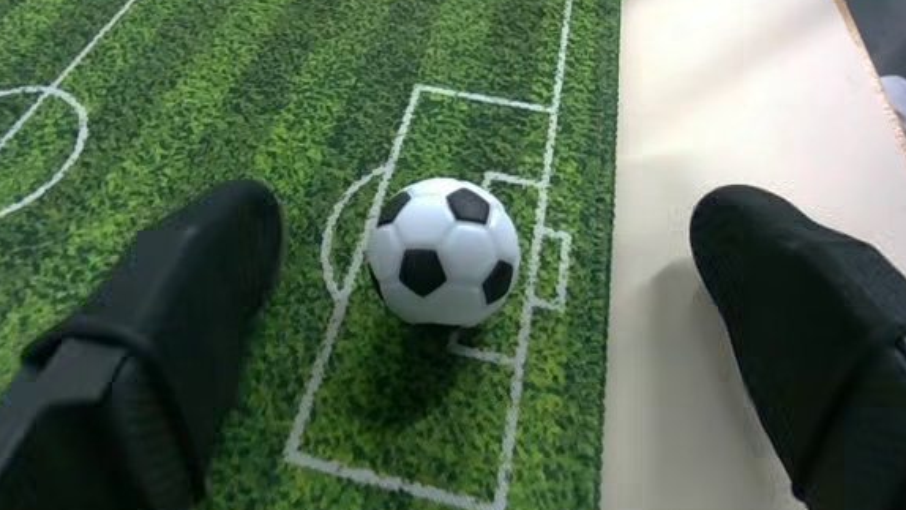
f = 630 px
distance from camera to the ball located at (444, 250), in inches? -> 3.3 inches
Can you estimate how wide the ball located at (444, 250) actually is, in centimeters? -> 2.2 centimeters
